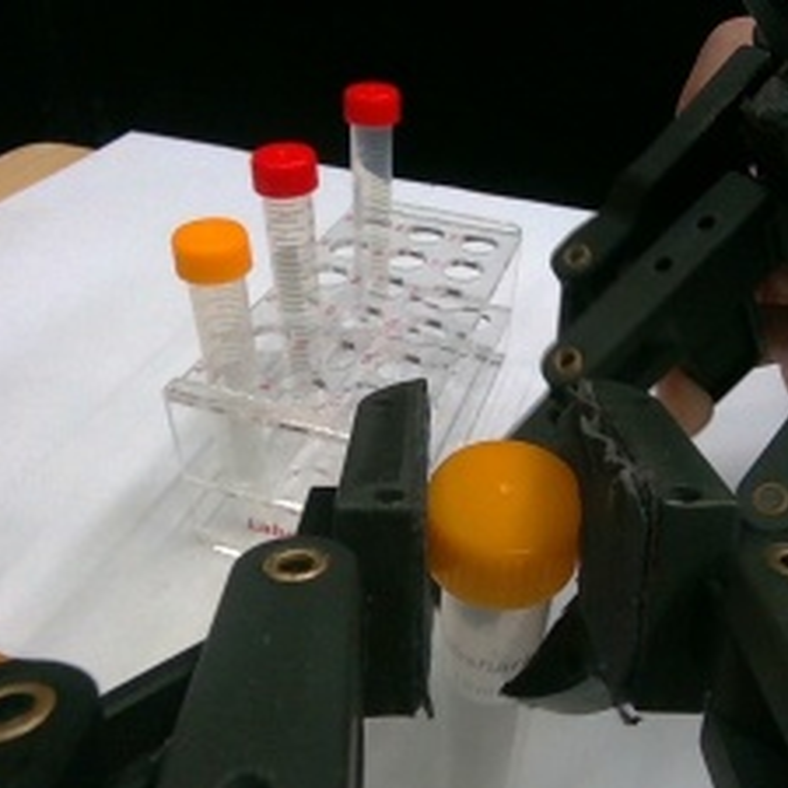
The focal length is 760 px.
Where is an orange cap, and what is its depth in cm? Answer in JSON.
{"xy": [506, 492], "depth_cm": 8.8}
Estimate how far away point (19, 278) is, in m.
0.421
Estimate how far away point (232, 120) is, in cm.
116.6
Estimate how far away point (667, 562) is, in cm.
7.3
